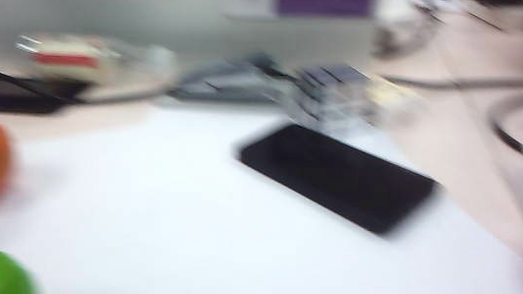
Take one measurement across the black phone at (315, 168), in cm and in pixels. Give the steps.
Physical span ≈ 15.6 cm
Edges: (252, 142), (411, 209)
Span in pixels = sqrt((411 - 252)^2 + (209 - 142)^2) = 173 px
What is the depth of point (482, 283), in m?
0.28
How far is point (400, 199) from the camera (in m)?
0.34
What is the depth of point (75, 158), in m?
0.45
